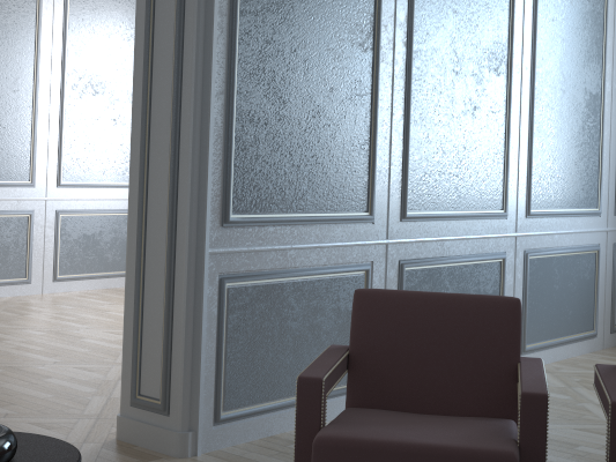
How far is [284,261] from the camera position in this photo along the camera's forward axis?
365 centimetres

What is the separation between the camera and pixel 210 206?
336 cm

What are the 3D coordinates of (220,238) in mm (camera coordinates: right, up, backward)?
(-289, -23, -3404)

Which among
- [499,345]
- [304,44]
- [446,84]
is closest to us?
[499,345]

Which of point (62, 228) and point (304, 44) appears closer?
point (304, 44)

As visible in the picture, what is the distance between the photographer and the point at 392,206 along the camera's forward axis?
162 inches

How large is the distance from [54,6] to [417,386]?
525 centimetres

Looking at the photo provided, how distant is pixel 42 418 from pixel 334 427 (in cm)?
180

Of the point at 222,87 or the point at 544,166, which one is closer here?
the point at 222,87

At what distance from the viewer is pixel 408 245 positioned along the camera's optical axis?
4.21 metres

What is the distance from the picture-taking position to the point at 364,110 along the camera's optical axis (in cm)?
394

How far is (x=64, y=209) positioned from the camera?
7.30 meters

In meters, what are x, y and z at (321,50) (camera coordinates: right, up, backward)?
(0.05, 0.66, -3.72)

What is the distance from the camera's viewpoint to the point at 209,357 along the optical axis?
341 cm

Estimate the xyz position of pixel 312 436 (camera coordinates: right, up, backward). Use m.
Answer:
(0.01, -0.47, -2.39)

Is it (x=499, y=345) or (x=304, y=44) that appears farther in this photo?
(x=304, y=44)

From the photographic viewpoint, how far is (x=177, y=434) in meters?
3.36

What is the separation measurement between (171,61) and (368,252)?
1.14m

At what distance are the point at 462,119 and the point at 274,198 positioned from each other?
124cm

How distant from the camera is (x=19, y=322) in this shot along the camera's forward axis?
19.5 feet

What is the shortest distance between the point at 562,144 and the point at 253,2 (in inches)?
90.8

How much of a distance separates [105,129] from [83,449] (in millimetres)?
4401

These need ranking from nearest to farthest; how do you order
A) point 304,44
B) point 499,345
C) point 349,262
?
1. point 499,345
2. point 304,44
3. point 349,262
